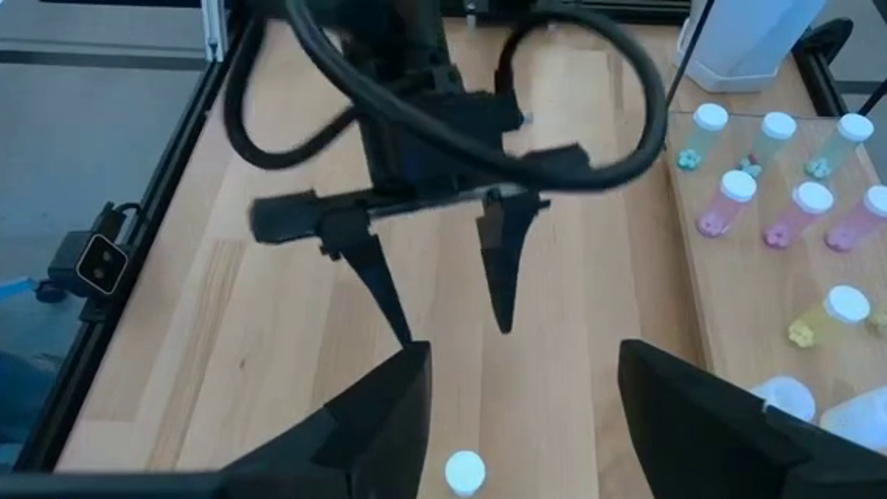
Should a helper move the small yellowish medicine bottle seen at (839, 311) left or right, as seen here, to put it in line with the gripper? Left.
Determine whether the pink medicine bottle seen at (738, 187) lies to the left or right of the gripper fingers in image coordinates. Right.
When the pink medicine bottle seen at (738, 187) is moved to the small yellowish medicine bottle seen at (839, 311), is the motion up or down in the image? Down.
